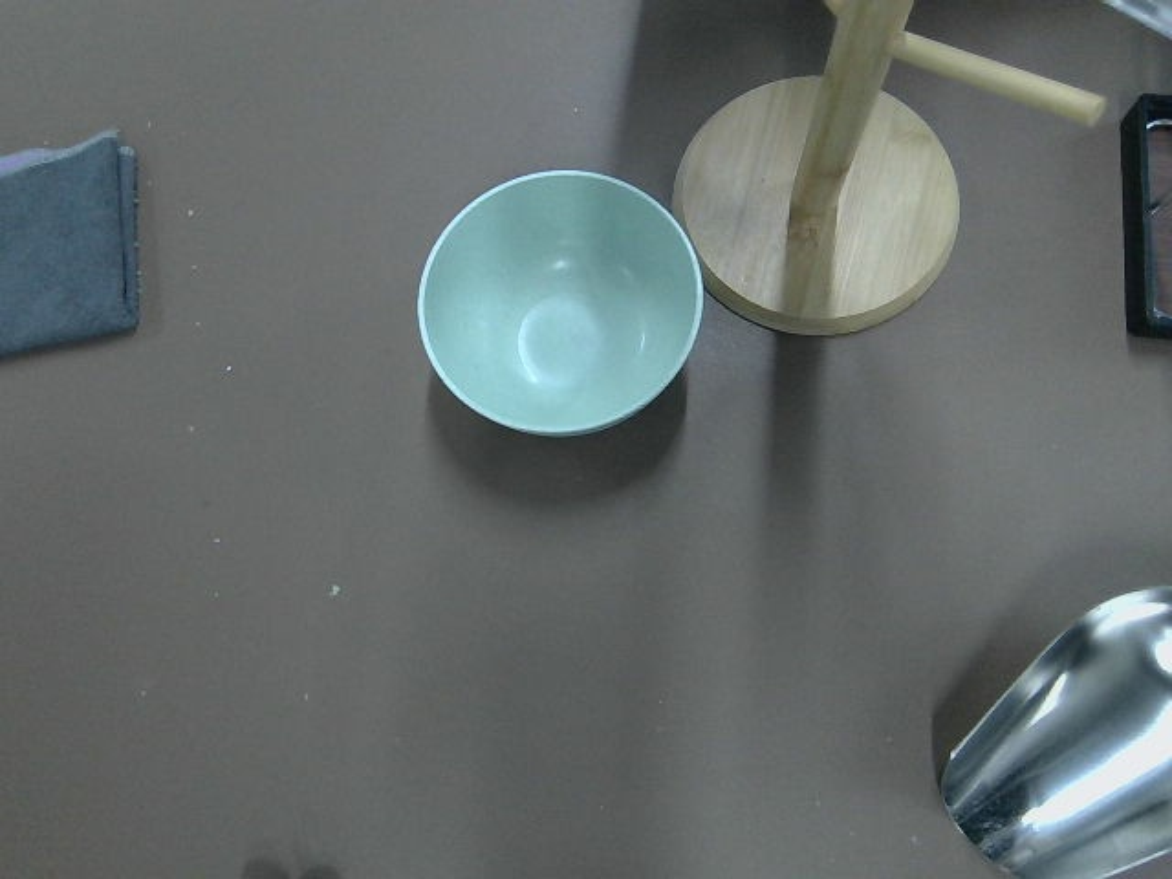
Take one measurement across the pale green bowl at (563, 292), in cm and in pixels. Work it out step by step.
Actual span ~ 12.9 cm
Edges: (500, 421), (620, 182)
Span in pixels = sqrt((620 - 500)**2 + (421 - 182)**2) = 267 px
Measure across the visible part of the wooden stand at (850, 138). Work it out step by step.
Actual span ~ 12.6 cm
Edges: (791, 79), (953, 241)
Span in pixels = sqrt((953 - 791)**2 + (241 - 79)**2) = 229 px
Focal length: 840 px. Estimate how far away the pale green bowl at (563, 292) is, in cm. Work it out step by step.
Depth = focal length * actual span / span in pixels = 840 * 12.9 / 267 = 40.6 cm
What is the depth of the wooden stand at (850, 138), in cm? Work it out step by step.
Depth = focal length * actual span / span in pixels = 840 * 12.6 / 229 = 46.2 cm
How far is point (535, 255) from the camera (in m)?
0.437
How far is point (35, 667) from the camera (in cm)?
42.2
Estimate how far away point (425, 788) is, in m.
0.395
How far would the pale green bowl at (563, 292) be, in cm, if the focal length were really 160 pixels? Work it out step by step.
Depth = focal length * actual span / span in pixels = 160 * 12.9 / 267 = 7.7 cm
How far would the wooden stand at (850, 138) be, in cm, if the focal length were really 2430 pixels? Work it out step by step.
Depth = focal length * actual span / span in pixels = 2430 * 12.6 / 229 = 133.7 cm
